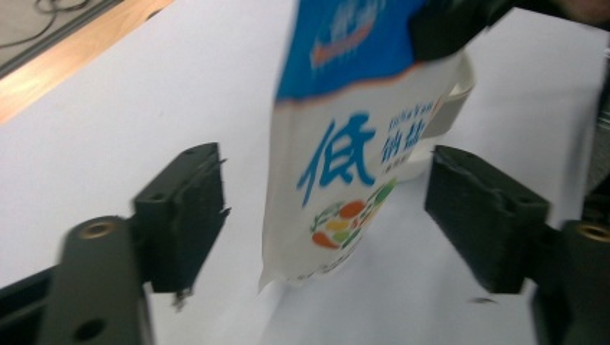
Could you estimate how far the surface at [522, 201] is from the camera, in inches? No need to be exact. 3 in, roughly.
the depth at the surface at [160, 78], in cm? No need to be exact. It's about 34 cm away.
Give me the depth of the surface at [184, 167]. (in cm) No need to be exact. Maybe 9 cm.
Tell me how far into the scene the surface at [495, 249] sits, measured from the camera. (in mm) The depth is 76 mm.
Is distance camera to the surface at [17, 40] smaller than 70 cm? No.
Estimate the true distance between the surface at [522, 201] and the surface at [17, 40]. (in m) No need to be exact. Looks like 2.01 m.
